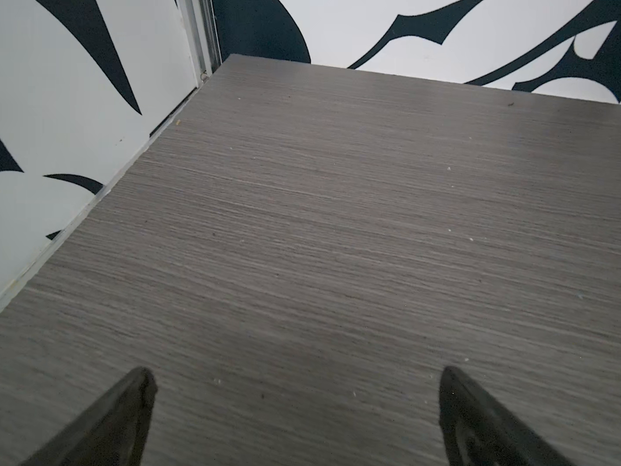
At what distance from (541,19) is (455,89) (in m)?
0.108

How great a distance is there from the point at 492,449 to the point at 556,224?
8.72 inches

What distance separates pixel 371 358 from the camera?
0.169 m

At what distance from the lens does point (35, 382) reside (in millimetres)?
152

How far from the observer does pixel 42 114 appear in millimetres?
233

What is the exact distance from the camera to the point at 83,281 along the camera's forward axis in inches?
7.36

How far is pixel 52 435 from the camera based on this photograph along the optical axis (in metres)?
0.139

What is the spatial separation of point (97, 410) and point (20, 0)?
29.4 cm

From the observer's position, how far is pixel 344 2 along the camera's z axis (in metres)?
0.356

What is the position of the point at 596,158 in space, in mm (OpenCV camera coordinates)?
(263, -65, 286)

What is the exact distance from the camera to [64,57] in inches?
9.44

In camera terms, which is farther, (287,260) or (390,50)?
(390,50)

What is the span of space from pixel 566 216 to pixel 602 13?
0.251 m

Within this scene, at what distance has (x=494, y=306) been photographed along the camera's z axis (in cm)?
19.1

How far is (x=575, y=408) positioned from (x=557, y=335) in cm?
3.6

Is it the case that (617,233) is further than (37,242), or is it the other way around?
(37,242)

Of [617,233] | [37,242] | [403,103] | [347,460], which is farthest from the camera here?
[403,103]

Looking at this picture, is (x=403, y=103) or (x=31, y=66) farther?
(x=403, y=103)

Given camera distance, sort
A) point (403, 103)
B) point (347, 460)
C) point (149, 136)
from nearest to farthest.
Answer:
point (347, 460), point (403, 103), point (149, 136)

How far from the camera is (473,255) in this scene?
0.698 ft

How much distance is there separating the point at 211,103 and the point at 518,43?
0.367m

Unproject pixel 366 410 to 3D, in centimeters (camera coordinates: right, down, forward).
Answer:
(2.8, 8.2, 15.4)

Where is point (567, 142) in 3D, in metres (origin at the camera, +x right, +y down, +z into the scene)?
(0.250, -0.084, 0.299)
